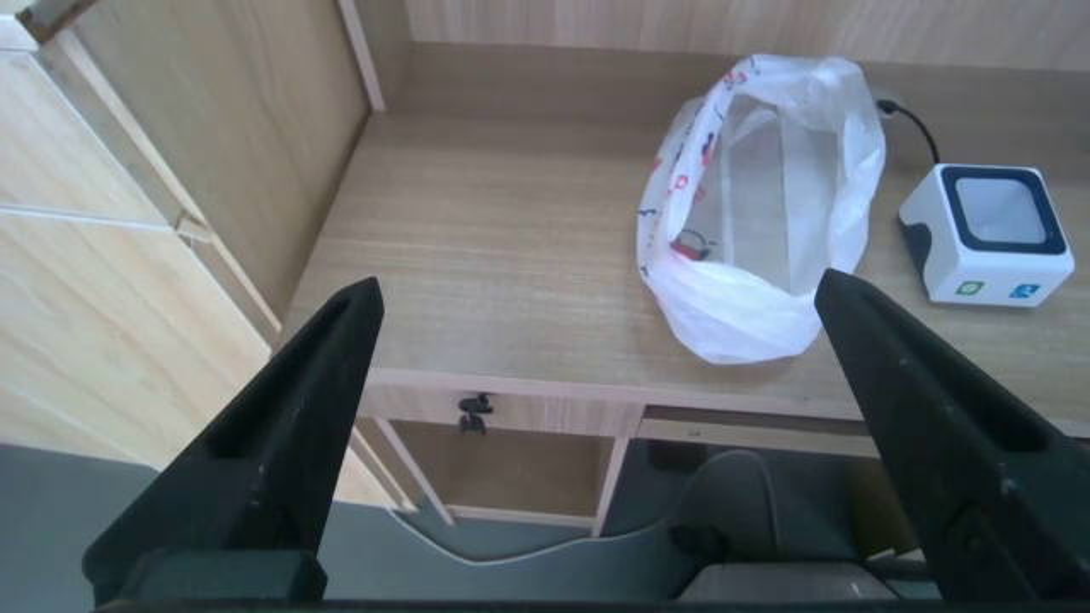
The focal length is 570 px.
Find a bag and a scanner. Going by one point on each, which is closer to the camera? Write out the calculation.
Bag: pixel (748, 188), depth ~ 57.9 cm
Scanner: pixel (986, 230), depth ~ 47.6 cm
Compare the depths: 47.6 < 57.9
Answer: scanner
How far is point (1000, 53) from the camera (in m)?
0.689
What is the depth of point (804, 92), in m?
0.591
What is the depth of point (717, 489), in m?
1.129
